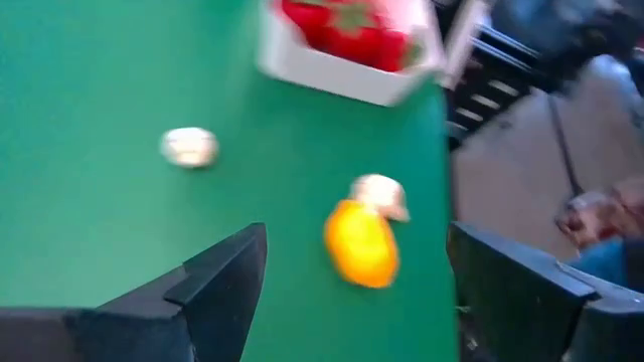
Prompt: Is the width of the yellow lemon larger than 5 centimetres? (Y/N)
Response: Y.

Prompt: Horizontally in the photo, is the path from the small white garlic-like bulb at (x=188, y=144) to the yellow lemon to the right or to the left?
Response: Right.

Prompt: In the image, to move the yellow lemon to the small white garlic-like bulb, is the direction down or up?
Response: Up.

